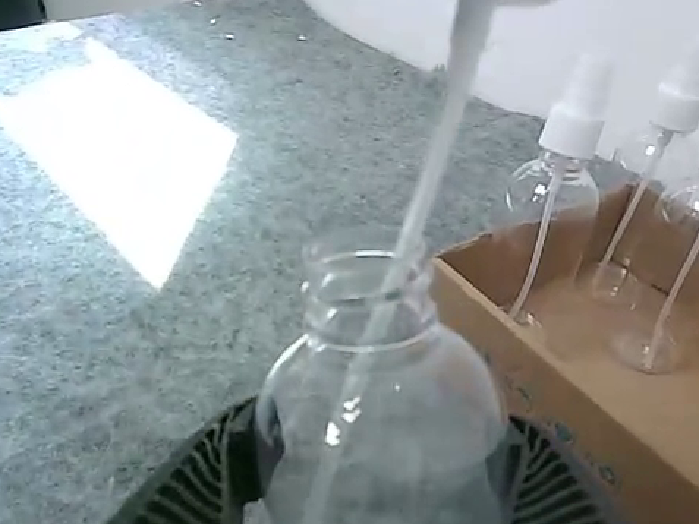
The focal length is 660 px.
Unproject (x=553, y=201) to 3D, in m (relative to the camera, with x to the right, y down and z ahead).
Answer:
(0.090, -0.027, 0.289)

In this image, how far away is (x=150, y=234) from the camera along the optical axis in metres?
0.407

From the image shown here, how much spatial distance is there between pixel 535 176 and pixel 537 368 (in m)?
0.086

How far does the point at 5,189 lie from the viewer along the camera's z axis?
435 mm

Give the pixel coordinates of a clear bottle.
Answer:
[371, 375]

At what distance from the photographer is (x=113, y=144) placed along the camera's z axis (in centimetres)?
48.9

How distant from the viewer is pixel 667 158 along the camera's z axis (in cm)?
34.2

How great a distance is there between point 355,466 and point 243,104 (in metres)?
0.483

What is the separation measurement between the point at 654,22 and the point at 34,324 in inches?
17.55

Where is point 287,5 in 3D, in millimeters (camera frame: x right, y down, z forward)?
(-67, -285, 753)

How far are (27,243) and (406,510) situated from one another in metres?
0.346

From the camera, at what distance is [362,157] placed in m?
0.499

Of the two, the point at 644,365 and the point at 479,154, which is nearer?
the point at 644,365

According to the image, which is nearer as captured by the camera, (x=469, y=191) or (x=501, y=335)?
(x=501, y=335)

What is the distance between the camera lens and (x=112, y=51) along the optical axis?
2.041 feet

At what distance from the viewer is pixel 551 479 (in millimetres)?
101

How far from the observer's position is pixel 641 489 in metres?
0.239
